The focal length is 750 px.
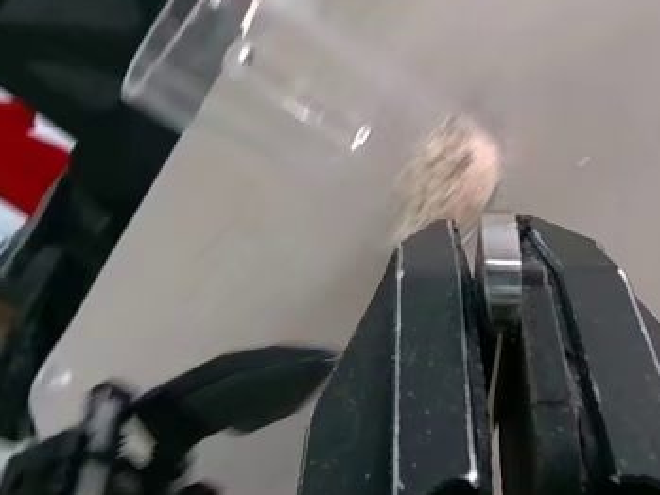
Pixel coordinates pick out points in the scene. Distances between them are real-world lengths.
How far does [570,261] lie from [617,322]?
0.034ft

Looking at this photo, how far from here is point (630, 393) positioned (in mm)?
61

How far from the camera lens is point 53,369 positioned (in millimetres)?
641

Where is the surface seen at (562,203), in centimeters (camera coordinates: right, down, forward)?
(7.7, -1.5, 23.9)

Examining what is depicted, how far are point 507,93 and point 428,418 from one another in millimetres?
255

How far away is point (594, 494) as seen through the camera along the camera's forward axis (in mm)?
58

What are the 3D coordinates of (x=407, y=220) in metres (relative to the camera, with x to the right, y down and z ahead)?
(0.029, -0.010, 0.275)

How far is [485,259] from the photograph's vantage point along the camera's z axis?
0.074 m

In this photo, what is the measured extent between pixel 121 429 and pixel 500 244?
0.181 metres

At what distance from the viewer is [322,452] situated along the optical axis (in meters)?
0.062

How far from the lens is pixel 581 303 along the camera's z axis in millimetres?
70

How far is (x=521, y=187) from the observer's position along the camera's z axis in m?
0.260

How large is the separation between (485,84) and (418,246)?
247mm

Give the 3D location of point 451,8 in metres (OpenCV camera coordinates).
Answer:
(0.064, -0.126, 0.380)

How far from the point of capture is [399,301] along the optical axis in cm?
7.4

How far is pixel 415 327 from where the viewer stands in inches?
2.75
